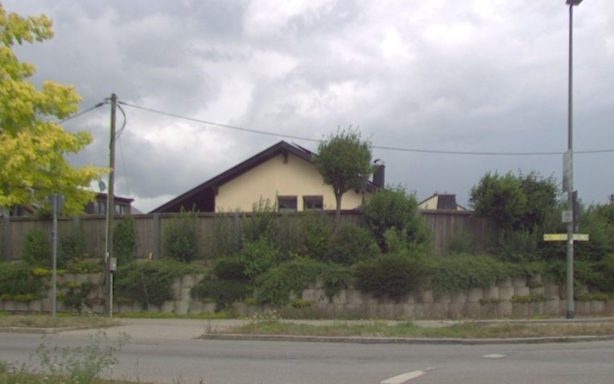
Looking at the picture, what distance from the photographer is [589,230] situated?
19806 mm

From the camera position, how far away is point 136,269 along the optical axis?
71.1 feet

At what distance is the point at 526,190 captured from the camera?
72.2 ft

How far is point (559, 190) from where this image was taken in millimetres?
21803

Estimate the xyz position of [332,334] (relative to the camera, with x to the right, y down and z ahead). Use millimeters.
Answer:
(486, 2606, 12996)

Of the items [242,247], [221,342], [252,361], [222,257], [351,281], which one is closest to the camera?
[252,361]

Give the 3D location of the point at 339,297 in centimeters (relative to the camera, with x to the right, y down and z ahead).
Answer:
(93, 284, 1934)

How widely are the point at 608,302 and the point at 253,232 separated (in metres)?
10.8

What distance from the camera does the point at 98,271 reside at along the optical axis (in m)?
23.4

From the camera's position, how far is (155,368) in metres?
9.12

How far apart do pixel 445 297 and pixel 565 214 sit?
3814mm

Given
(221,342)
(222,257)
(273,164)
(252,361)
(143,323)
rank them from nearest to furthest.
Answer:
(252,361) < (221,342) < (143,323) < (222,257) < (273,164)

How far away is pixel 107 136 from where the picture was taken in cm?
2201

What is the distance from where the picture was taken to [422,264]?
1892cm

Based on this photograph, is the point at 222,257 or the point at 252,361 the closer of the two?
the point at 252,361

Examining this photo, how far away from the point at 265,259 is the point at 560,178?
861cm

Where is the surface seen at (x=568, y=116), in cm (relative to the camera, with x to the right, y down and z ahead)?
(687, -190, 1823)

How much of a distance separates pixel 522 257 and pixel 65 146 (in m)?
12.3

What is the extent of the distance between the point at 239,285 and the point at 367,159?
542cm

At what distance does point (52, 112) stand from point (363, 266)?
8.63 metres

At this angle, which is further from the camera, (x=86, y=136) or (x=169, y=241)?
(x=169, y=241)

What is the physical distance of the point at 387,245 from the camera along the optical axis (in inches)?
794
